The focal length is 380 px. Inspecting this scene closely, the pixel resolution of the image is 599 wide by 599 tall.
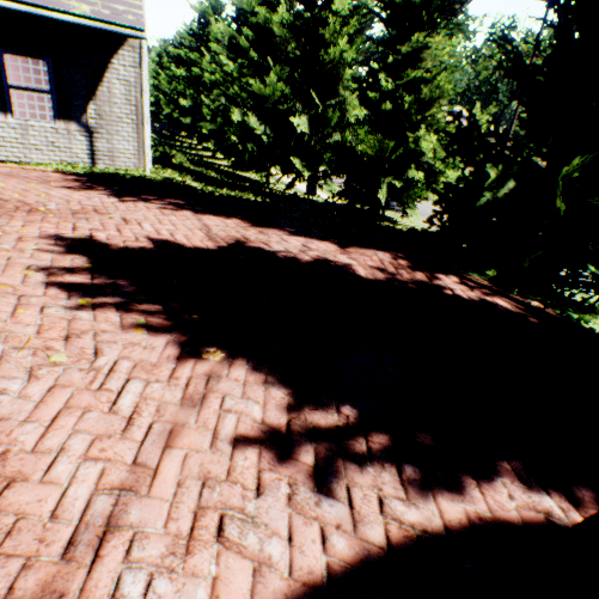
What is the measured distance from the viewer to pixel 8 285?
12.4ft

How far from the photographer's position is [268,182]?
21.6m

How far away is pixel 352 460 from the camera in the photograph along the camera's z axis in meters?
2.55

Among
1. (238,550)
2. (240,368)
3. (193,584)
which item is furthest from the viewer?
(240,368)

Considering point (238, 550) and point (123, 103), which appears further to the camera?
point (123, 103)

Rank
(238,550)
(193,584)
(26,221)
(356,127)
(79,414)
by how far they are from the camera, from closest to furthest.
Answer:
(193,584) → (238,550) → (79,414) → (26,221) → (356,127)

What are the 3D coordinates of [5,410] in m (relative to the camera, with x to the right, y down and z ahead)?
(-1.72, 0.65, 2.41)

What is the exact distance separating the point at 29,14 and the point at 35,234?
21.6ft

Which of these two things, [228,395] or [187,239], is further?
[187,239]

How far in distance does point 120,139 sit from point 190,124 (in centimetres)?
2677

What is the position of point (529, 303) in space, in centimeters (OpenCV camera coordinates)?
(320, 4, 508)

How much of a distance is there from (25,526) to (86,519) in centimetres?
25

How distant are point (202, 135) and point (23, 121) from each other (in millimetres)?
21049

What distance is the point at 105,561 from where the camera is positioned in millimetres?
1859

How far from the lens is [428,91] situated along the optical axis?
954 centimetres

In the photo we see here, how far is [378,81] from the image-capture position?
11.0 metres

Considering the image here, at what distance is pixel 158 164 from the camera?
1286 centimetres

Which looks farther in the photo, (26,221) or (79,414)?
(26,221)

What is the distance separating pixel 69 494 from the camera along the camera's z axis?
208 cm

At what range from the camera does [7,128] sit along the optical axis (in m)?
10.2

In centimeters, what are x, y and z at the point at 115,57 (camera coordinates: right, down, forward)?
(-475, -632, 1030)

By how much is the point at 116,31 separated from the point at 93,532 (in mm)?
10554

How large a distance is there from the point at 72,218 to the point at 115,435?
4607 mm
